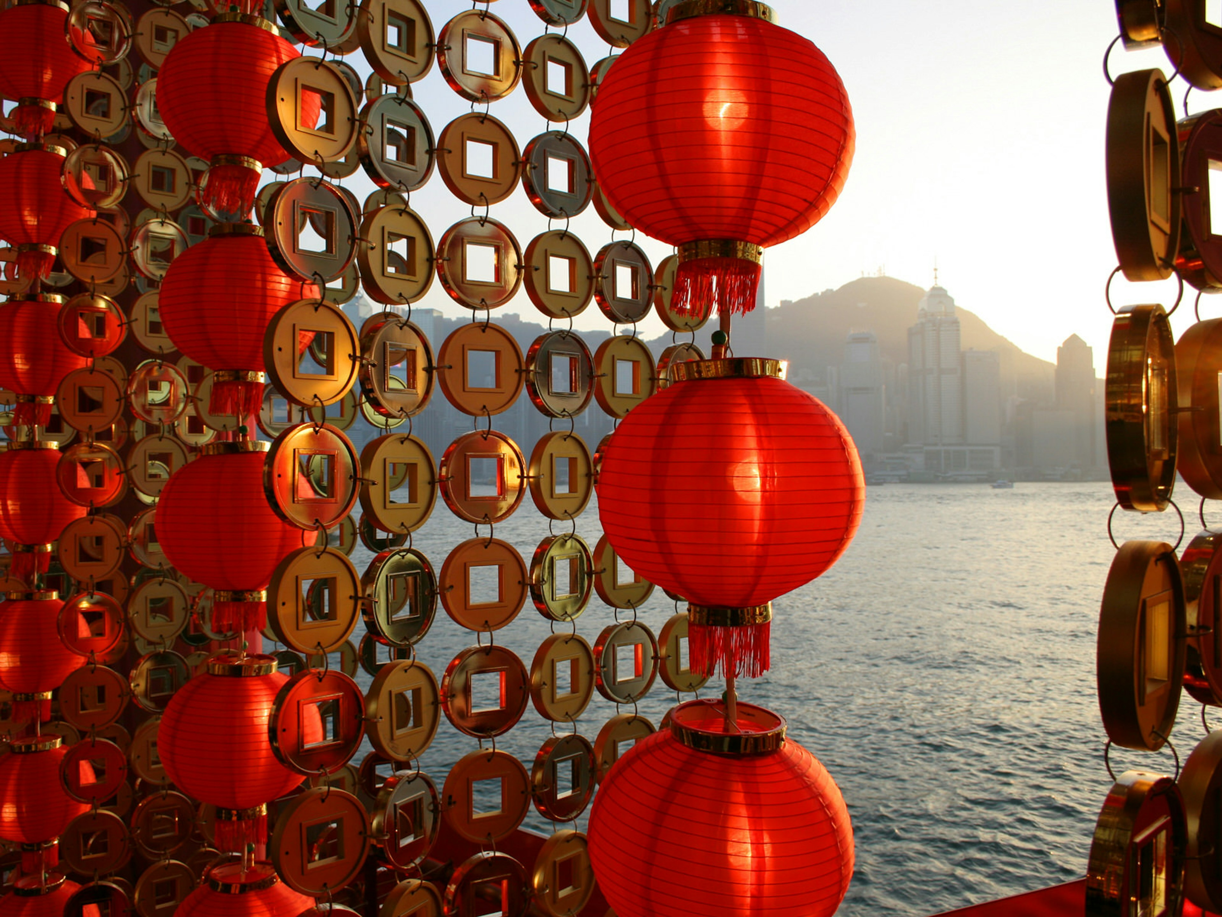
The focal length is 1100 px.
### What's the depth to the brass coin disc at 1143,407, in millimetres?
1173 millimetres.

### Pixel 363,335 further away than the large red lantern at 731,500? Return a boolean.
True

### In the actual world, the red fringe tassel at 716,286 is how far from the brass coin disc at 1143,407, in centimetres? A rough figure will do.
54 centimetres.

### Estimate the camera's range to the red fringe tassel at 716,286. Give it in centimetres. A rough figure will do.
145 centimetres.

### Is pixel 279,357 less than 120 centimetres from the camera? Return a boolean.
False

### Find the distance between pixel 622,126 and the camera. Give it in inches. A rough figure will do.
55 inches.

